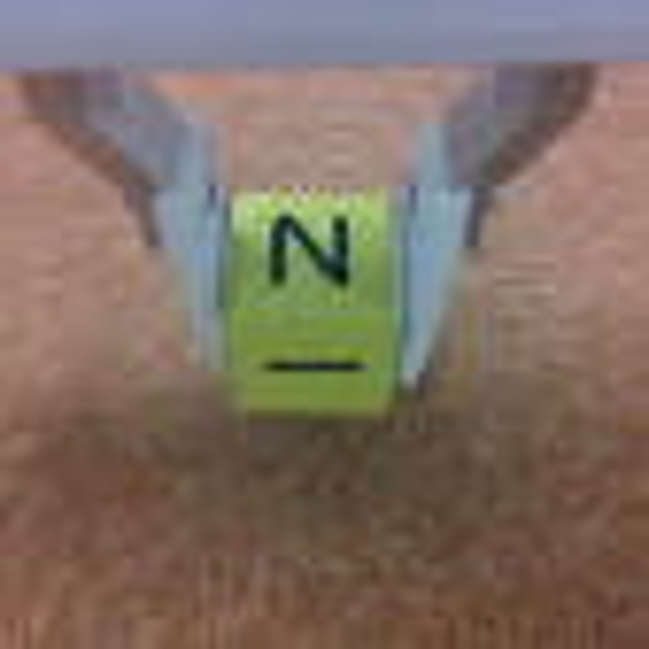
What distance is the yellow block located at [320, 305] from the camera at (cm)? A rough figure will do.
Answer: 17
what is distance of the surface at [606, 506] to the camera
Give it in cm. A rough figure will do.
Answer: 19
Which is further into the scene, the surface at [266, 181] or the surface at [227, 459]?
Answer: surface at [266, 181]
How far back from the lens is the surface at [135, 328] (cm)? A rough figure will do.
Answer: 22
